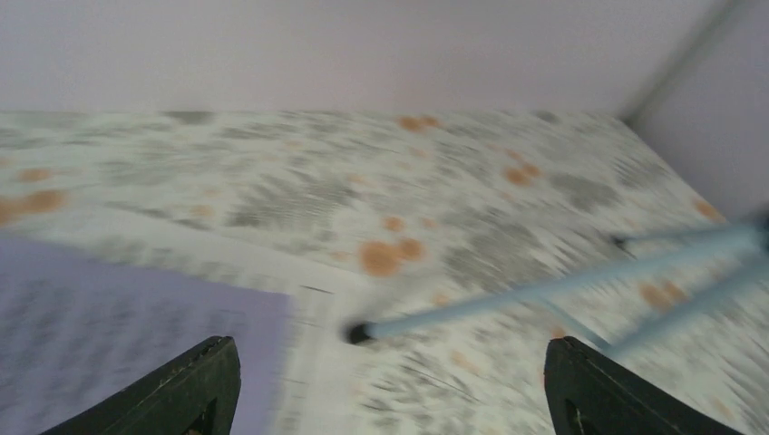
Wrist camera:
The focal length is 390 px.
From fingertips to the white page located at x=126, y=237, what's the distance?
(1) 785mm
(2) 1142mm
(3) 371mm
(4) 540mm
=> (3)
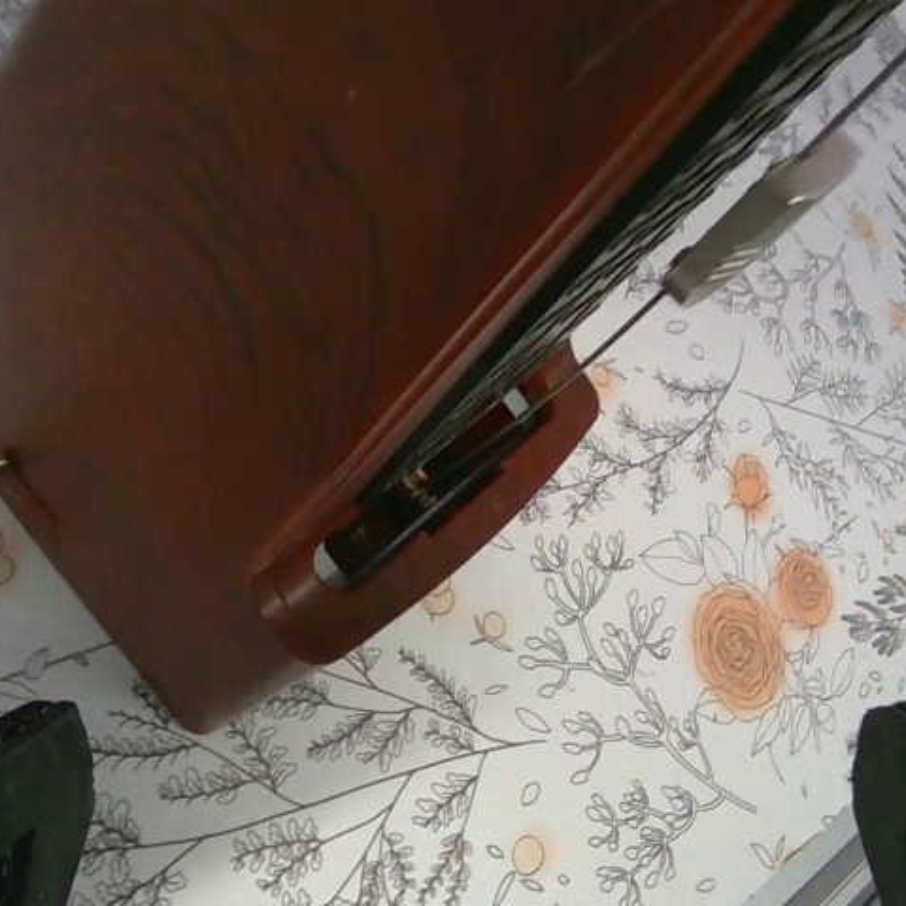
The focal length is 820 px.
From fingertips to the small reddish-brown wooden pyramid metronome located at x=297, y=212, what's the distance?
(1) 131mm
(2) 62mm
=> (2)
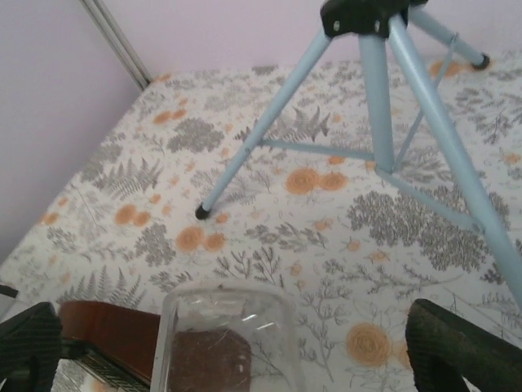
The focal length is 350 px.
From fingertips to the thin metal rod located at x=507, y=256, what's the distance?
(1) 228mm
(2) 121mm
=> (1)
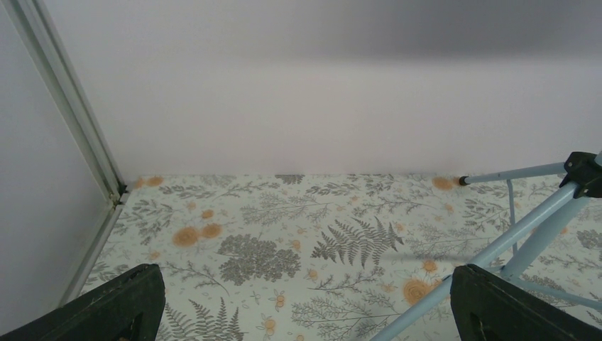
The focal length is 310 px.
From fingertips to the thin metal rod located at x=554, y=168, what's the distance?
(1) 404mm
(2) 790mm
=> (1)
